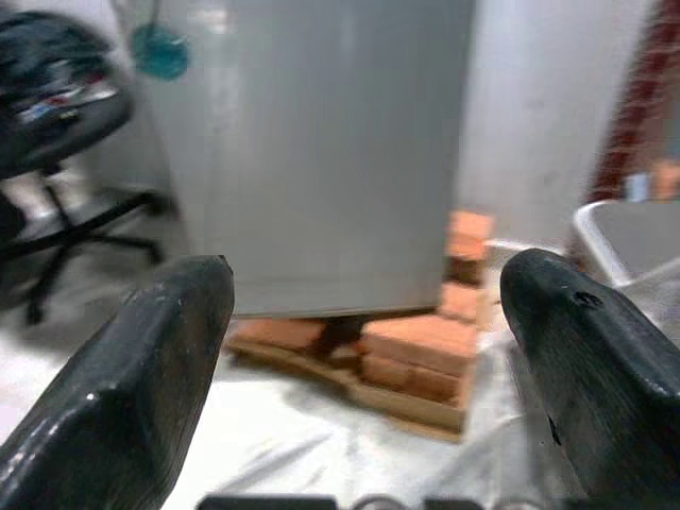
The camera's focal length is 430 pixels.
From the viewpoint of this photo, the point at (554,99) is 36.1 in away.
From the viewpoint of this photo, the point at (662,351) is 2.5 in away.
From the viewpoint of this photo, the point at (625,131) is 35.5 in away.
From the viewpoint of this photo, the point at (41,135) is 39.5 in away.
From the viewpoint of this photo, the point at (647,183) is 36.5 in away.
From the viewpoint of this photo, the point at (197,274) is 3.3 in away.
